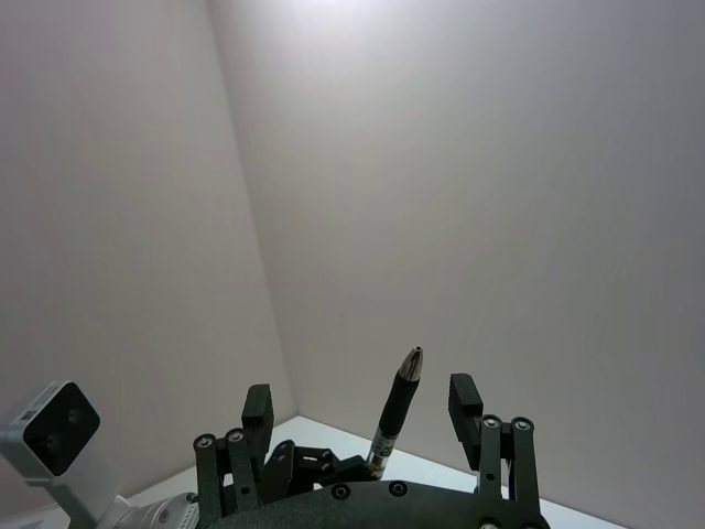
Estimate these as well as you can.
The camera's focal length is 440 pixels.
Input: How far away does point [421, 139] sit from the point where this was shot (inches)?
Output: 24.3 in
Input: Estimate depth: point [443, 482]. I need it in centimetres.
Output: 70.1 cm
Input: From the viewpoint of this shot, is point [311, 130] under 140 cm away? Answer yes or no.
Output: yes
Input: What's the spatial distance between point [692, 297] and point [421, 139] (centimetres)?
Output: 37.2 cm
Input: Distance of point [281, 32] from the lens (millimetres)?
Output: 761 mm
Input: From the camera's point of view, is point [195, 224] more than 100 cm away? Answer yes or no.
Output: no
